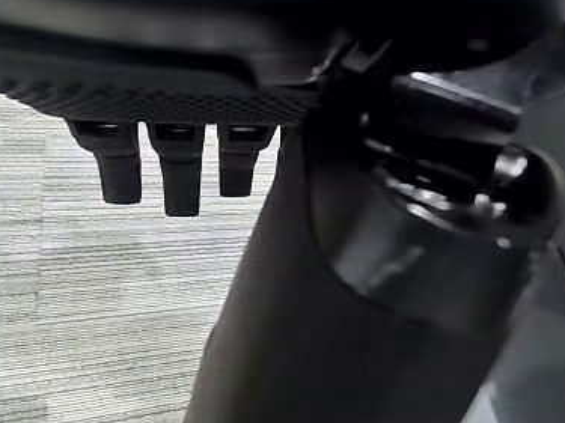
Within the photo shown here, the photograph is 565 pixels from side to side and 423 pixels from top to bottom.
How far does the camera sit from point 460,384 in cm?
7.5

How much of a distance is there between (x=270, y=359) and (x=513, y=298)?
3.9 centimetres

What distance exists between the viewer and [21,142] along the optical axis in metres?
0.631

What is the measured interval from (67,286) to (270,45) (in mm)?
605

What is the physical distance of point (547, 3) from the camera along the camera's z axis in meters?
0.058

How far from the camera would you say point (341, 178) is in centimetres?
6.7

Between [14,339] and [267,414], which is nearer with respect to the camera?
[267,414]

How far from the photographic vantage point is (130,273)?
61.6 centimetres

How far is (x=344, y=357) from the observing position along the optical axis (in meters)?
0.074

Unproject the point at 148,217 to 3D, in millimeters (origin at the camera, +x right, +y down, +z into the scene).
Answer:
(-196, 8, 652)

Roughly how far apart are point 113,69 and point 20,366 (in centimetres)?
59.0

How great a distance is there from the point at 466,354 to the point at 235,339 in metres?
0.039

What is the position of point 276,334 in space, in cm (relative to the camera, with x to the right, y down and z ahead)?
(-0.1, 2.1, 7.9)

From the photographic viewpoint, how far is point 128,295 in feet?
1.983

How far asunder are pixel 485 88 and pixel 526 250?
0.023m

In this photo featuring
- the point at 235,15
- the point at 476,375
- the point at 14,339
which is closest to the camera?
the point at 235,15

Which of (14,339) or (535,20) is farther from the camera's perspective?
(14,339)

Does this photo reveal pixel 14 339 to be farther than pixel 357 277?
Yes

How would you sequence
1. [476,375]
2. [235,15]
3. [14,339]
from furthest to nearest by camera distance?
[14,339] → [476,375] → [235,15]

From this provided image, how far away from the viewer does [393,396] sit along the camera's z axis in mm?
75

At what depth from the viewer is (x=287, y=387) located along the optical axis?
0.080 meters

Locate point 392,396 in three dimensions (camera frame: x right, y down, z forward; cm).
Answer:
(1.7, 2.9, 7.5)

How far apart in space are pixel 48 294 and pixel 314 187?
1.962 feet
